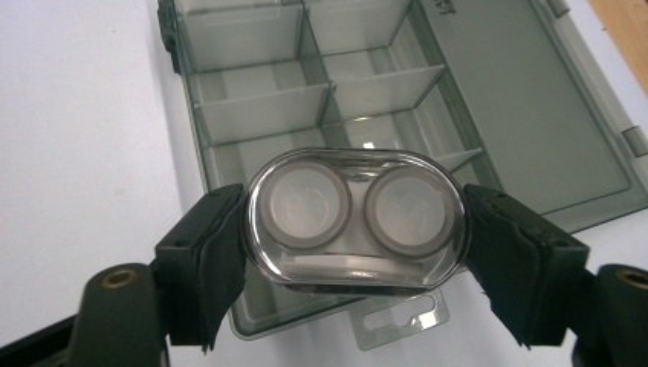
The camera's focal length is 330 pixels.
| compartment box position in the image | (x=321, y=98) |
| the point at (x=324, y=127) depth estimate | 7.3 in |
